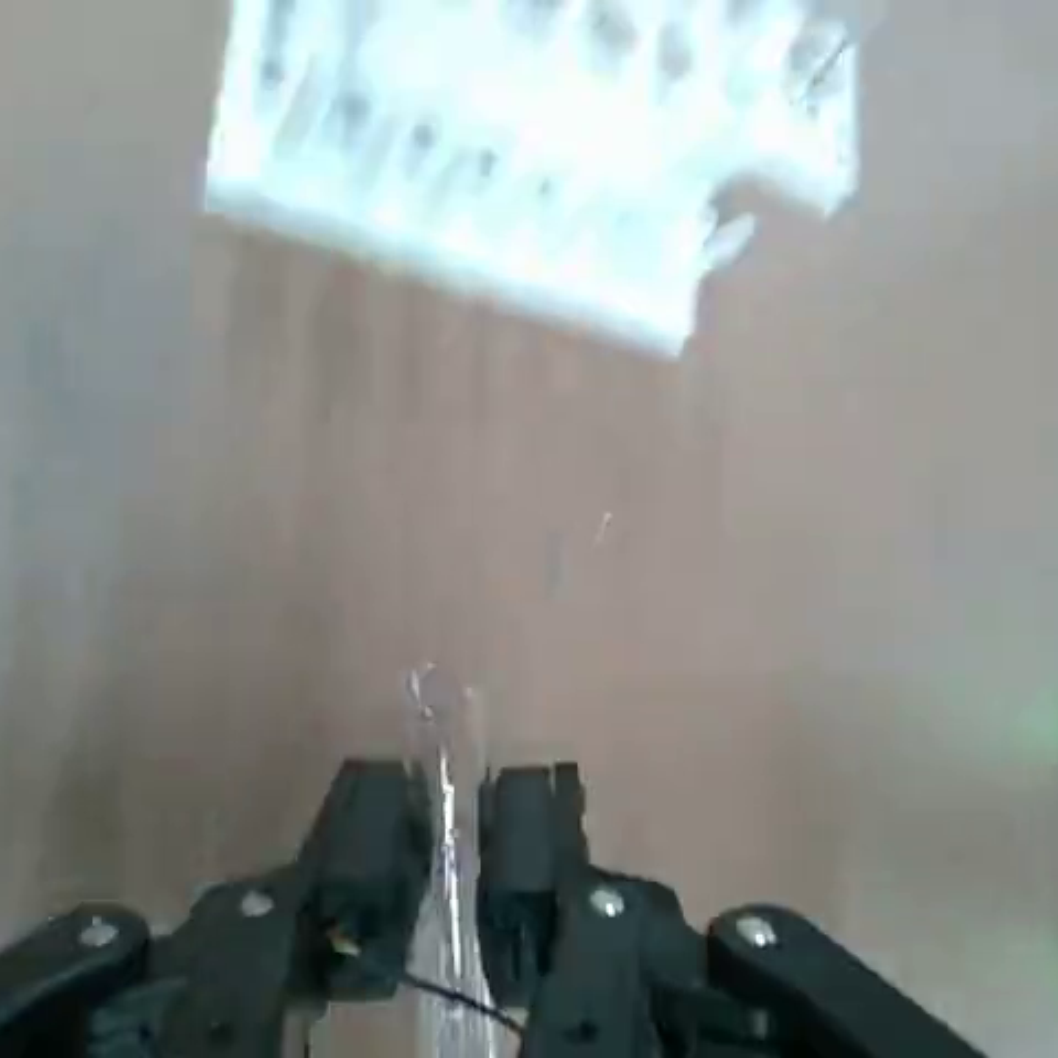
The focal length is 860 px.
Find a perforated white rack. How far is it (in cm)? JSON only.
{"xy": [534, 155], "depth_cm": 36.6}
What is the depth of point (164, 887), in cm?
27.2
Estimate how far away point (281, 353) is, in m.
0.31
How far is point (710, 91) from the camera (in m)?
0.30
